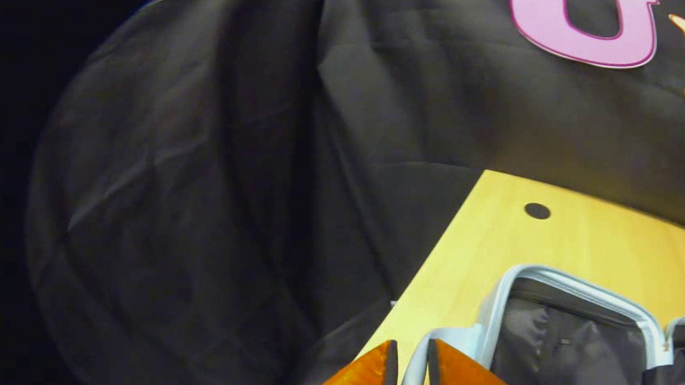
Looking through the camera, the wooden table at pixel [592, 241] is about 27.7 cm away.
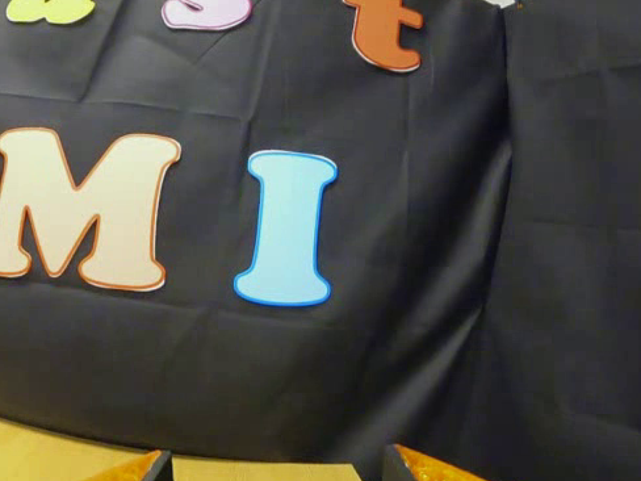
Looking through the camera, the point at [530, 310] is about 78.2 cm away.
